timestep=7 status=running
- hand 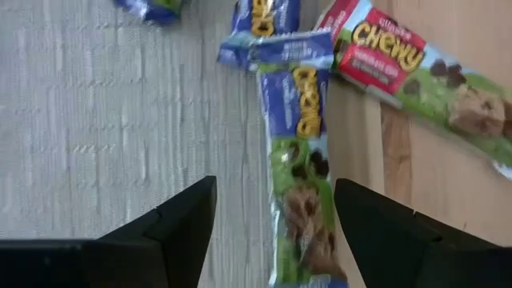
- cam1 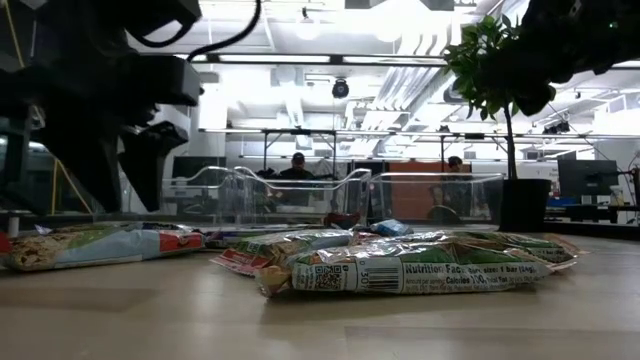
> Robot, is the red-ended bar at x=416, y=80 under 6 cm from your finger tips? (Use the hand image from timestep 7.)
nope
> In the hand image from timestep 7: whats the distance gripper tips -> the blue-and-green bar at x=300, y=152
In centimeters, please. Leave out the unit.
2.0
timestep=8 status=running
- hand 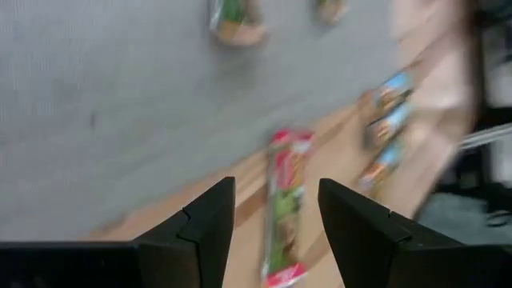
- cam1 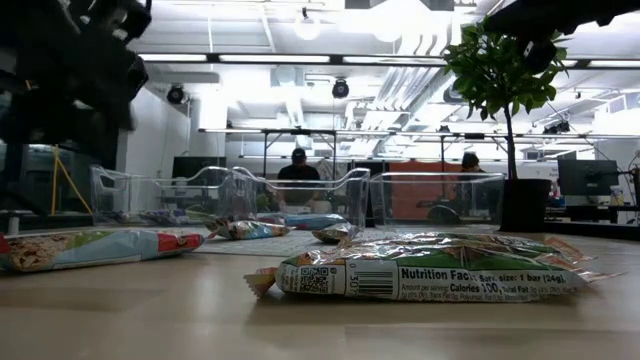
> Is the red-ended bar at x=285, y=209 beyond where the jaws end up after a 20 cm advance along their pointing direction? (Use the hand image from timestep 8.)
nope
